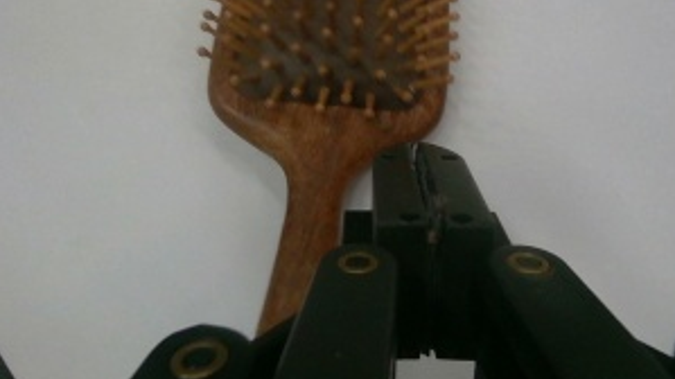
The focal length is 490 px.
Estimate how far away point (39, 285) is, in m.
0.154
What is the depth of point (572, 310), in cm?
6.3
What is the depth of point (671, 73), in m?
0.192
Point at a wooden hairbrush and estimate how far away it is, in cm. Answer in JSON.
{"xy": [330, 55], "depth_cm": 15.7}
